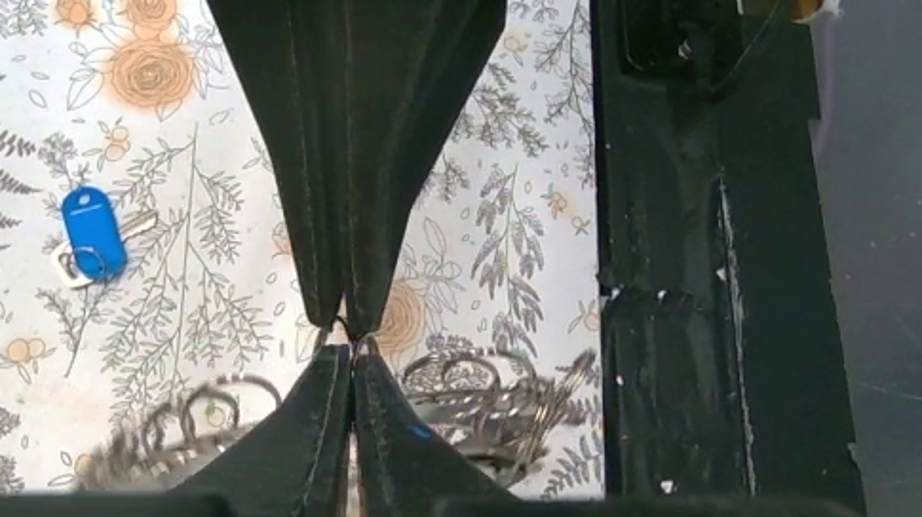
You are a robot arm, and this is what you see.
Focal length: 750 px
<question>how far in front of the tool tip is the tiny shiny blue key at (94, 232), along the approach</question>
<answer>6.1 in</answer>
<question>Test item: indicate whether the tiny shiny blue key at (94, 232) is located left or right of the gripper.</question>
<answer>left</answer>
